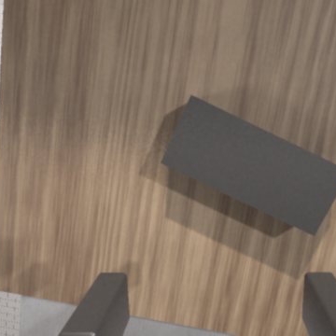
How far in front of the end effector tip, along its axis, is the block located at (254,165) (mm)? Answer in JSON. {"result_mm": 106}
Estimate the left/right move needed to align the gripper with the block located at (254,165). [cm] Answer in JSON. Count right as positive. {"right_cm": 2.5}
